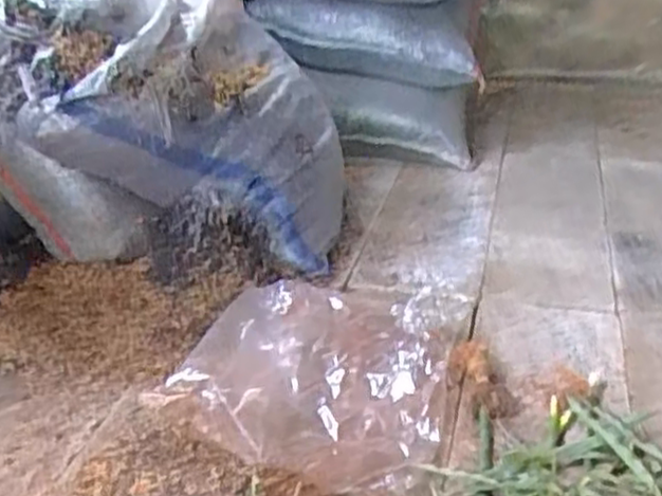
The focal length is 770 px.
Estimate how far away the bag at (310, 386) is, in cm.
96.5
